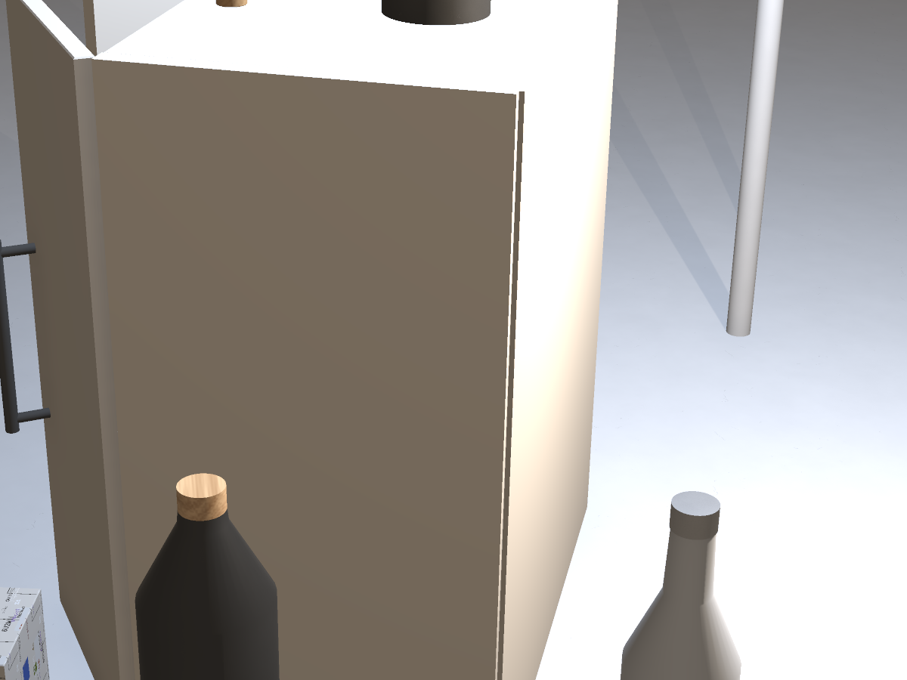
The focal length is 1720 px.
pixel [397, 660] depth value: 120.1 cm
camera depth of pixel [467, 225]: 105.5 cm
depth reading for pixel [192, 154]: 107.6 cm
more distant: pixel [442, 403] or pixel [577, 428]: Pixel [577, 428]
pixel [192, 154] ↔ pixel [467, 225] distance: 17.9 cm
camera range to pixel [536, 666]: 138.3 cm
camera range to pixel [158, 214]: 109.8 cm
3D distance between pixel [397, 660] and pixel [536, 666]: 21.4 cm
